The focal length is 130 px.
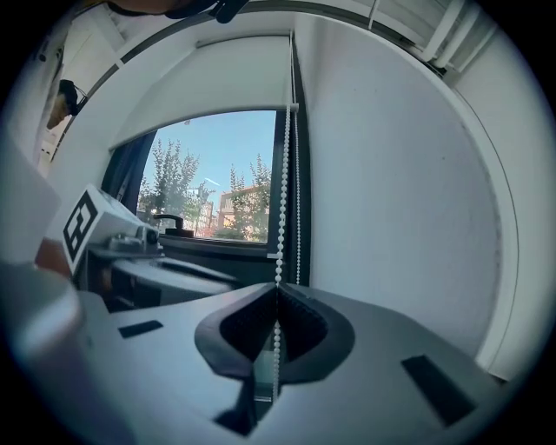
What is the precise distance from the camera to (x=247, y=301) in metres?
0.073

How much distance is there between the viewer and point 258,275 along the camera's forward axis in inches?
10.45

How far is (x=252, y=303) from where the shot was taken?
0.239 ft

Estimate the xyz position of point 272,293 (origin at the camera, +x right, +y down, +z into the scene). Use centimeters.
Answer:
(-0.5, 5.5, 9.3)

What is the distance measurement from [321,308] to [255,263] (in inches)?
8.62

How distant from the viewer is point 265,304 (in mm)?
84

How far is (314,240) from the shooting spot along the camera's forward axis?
239 mm

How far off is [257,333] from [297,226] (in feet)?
0.609

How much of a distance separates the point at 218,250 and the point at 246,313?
22.6cm

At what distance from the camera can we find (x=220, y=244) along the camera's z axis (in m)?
0.273

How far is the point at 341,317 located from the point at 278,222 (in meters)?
0.222

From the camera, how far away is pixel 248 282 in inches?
10.39

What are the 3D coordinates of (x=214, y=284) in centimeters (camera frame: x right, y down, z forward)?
(-4.6, 4.5, 8.3)

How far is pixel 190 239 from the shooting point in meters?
0.283

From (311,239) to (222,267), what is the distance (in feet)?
0.650

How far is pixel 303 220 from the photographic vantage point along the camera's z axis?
0.779 feet

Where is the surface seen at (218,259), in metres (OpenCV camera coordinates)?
(-0.133, 0.085, 0.269)

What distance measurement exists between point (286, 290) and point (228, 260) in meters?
0.217
